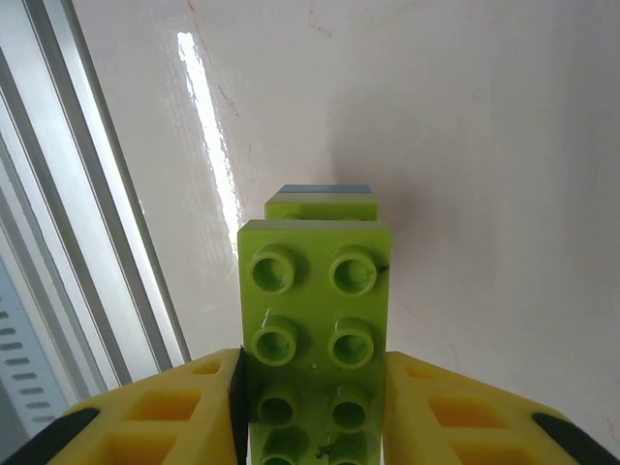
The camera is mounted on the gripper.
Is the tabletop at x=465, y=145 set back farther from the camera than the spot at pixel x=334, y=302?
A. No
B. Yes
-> B
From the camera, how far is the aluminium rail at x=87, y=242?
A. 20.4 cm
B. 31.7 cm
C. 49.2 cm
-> A
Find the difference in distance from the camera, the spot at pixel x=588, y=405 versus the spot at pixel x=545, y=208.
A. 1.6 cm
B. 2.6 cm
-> B
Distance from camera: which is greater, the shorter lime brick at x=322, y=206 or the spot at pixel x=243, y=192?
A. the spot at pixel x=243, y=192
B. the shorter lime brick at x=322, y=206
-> A
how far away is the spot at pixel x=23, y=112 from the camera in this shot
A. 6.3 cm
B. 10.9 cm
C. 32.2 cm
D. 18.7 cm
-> D
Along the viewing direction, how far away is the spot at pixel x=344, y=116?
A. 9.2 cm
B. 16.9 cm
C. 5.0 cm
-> B
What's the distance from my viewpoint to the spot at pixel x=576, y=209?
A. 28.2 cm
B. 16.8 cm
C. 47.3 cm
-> B
